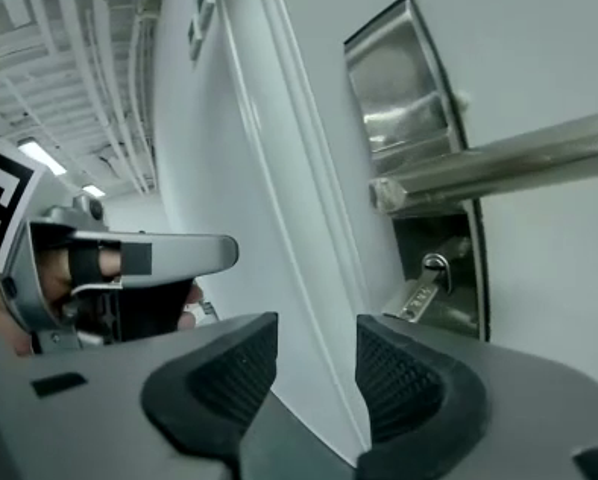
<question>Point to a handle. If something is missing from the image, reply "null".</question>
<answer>527,164</answer>
